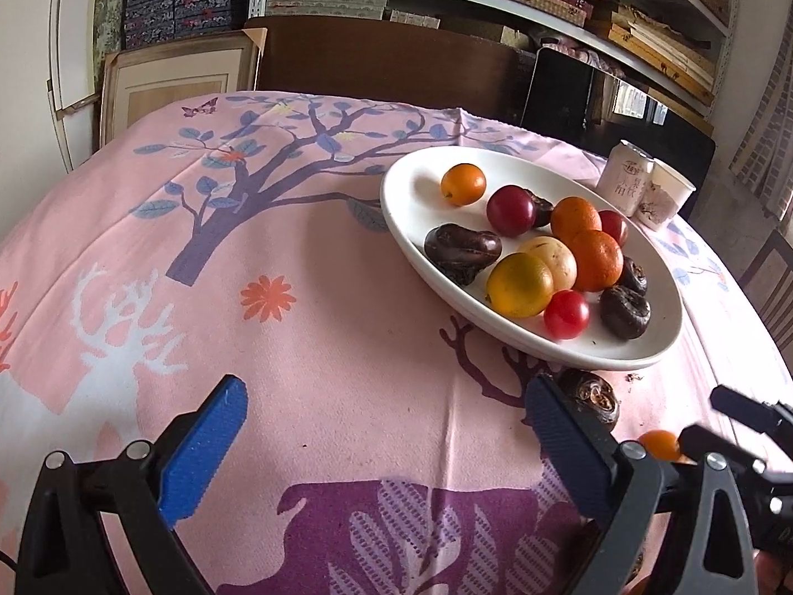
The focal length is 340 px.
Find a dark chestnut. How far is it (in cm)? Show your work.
Location: (456, 250)
Opposite edges: (441, 225), (483, 268)
Size in the image = √((483 - 441)² + (268 - 225)²) = 60 px
Real size ≈ 3.4 cm
Distance = focal length × real size / size in the image = 340 × 3.4 / 60 = 19.3 cm
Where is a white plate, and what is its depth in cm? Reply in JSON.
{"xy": [412, 202], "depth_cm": 25.4}
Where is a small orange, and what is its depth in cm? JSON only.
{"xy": [595, 250], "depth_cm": 20.0}
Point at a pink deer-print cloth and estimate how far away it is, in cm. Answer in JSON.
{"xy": [385, 496], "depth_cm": 11.9}
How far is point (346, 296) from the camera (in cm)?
19.4
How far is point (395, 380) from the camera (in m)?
0.160
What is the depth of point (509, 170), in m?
0.319
